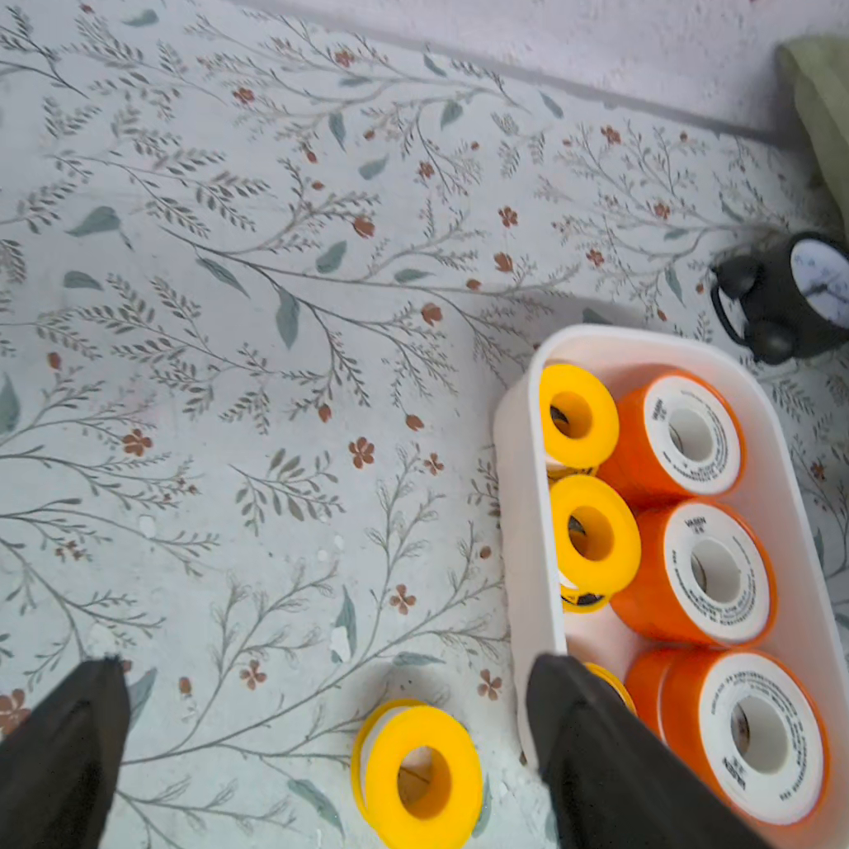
is the gripper right of the yellow spool @ (427, 826)
A) No
B) Yes
Answer: A
If the hand keeps moving straight where it points, how far until the fingertips are level with the orange spool @ (675, 458)?
A) 0.139 m
B) 0.098 m
C) 0.070 m
D) 0.197 m
Answer: D
What is the distance between the camera and the yellow spool @ (427, 826)?
A) 0.058 m
B) 0.094 m
C) 0.153 m
D) 0.249 m
Answer: D
